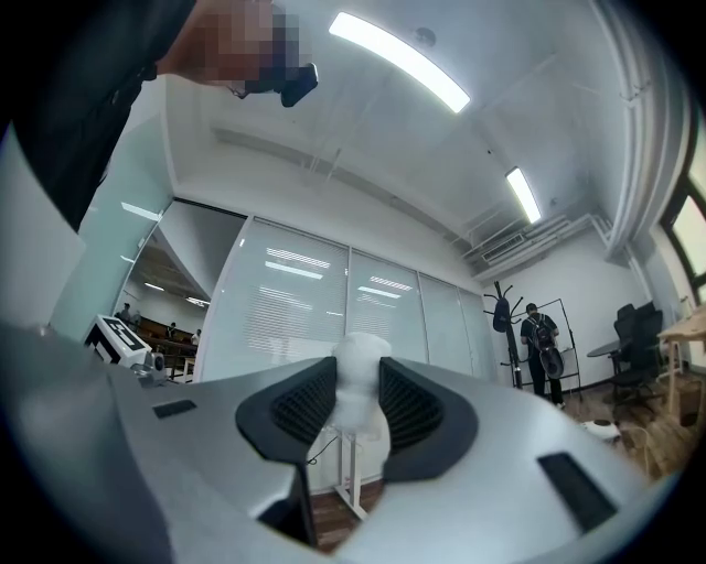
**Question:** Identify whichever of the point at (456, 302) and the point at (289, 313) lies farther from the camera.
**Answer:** The point at (456, 302).

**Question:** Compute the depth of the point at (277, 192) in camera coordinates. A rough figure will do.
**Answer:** Approximately 1.7 metres.

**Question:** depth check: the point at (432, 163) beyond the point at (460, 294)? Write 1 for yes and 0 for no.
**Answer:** 0

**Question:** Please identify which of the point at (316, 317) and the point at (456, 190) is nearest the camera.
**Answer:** The point at (316, 317).

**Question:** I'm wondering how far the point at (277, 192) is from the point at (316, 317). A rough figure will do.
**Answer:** Approximately 1.5 metres.

